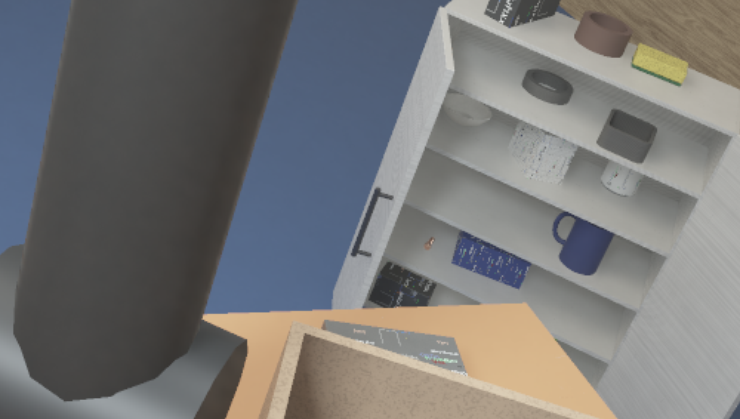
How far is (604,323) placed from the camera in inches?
91.15

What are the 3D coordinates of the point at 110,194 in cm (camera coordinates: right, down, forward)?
(-9.3, -0.5, 39.8)

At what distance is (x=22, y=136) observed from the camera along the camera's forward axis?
2.473 meters

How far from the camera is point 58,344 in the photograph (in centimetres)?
43.8

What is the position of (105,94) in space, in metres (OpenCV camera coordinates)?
(-0.091, -0.040, 0.380)

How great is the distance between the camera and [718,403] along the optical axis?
6.387ft

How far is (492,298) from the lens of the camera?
7.414 feet

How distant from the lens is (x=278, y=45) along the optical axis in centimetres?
39.2

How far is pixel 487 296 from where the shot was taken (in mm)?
2259

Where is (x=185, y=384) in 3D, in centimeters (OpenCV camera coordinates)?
(-7.6, 7.1, 45.7)

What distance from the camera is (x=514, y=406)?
62.5cm

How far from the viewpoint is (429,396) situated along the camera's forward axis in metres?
0.627
